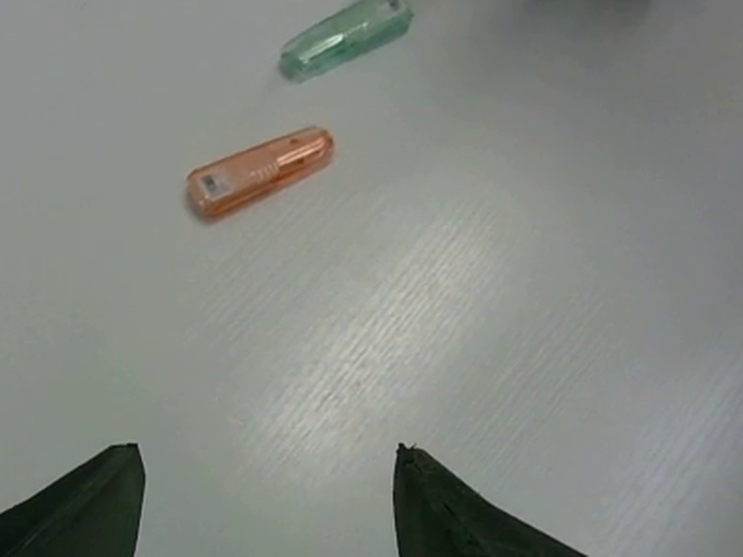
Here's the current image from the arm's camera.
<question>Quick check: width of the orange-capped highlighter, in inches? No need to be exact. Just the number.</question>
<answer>1</answer>
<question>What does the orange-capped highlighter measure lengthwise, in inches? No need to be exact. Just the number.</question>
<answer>3</answer>
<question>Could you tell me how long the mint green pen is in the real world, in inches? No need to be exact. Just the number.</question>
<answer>3</answer>
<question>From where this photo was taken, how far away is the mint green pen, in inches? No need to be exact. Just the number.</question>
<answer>17</answer>
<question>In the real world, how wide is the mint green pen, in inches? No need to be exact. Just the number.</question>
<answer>1</answer>
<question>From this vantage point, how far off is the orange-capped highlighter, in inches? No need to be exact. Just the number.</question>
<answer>15</answer>
